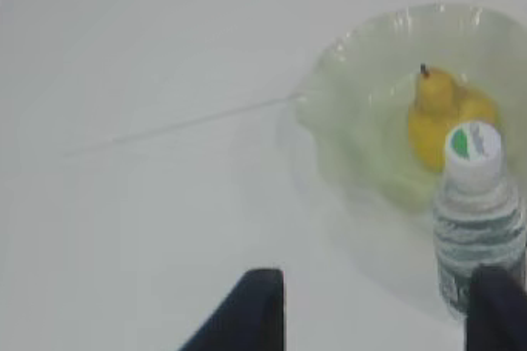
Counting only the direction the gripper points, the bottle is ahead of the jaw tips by 28.3 centimeters.
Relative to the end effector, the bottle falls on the right.
